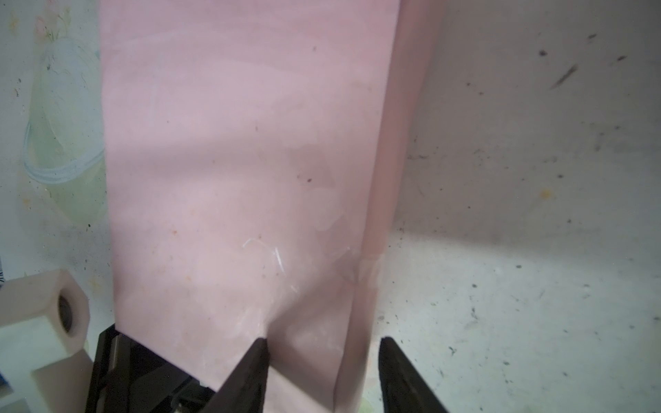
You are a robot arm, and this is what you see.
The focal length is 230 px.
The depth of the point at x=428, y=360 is 14.7 centimeters.
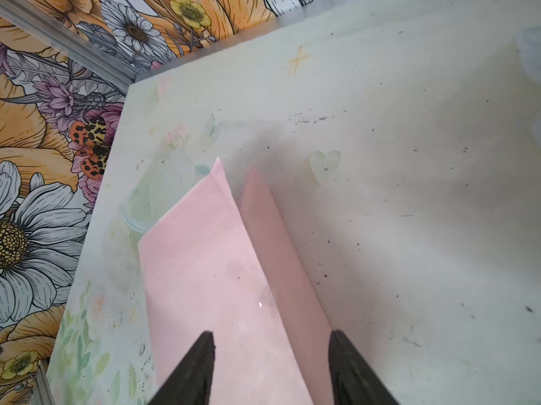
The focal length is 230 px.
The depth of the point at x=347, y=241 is 19.8 centimeters.
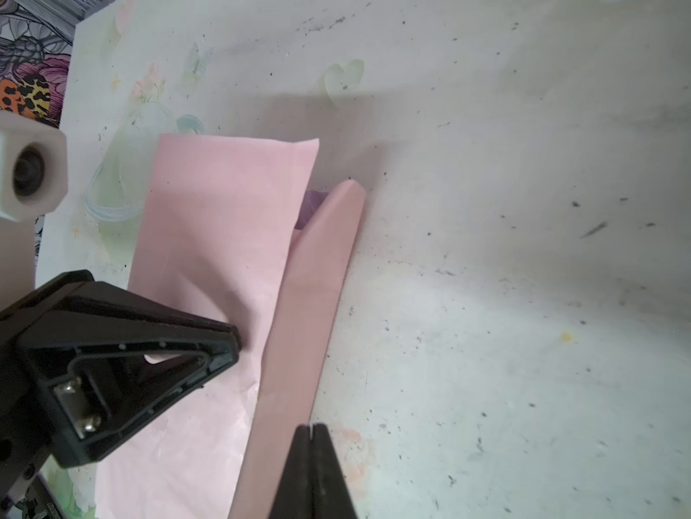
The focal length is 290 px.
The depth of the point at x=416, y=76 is 20.5 centimeters.
